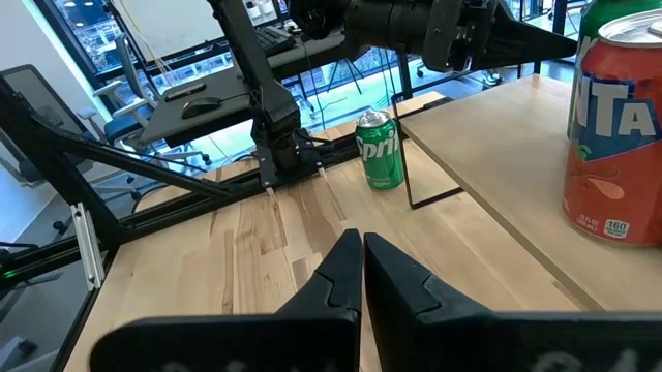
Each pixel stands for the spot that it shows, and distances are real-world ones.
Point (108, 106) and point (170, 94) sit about 205.8 centimeters from each other.
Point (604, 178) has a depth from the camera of 18.7 centimeters.
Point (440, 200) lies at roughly 51.2 centimeters from the camera.
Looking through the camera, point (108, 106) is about 285.6 centimeters away.
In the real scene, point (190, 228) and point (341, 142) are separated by 34.7 centimeters, point to point.
